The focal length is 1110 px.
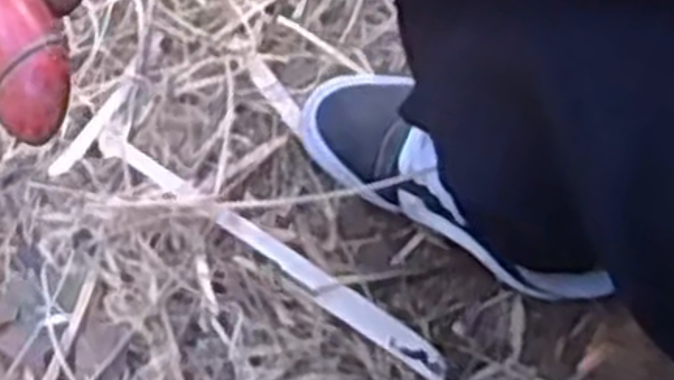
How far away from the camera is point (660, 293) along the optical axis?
1.734 feet

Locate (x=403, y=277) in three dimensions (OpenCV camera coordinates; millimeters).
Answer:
(52, 69, 889)

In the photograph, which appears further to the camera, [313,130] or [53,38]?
[313,130]

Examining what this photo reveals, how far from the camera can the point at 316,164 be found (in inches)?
34.94

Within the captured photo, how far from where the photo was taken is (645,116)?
0.470m

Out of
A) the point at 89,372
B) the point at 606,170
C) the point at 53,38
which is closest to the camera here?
the point at 53,38

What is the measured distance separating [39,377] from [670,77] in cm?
57.6

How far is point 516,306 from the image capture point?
2.961ft

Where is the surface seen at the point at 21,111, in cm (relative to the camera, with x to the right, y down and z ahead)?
(-10.8, -2.7, 37.3)

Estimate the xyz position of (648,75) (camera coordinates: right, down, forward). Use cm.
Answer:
(12.5, -4.6, 45.8)

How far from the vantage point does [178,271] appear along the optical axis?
0.860 m

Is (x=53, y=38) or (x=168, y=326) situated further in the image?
(x=168, y=326)

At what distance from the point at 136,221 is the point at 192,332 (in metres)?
0.096

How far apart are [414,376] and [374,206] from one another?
135mm

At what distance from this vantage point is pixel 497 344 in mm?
891

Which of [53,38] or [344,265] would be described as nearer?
[53,38]

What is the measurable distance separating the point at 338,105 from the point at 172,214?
6.17 inches

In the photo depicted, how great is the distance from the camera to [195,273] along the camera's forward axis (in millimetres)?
861

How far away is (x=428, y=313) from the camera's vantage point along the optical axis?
2.909 feet

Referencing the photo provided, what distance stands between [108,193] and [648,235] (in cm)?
48.3

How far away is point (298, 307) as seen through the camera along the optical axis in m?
0.875

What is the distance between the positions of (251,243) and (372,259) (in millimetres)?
97

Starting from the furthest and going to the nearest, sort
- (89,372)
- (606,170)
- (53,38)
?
1. (89,372)
2. (606,170)
3. (53,38)
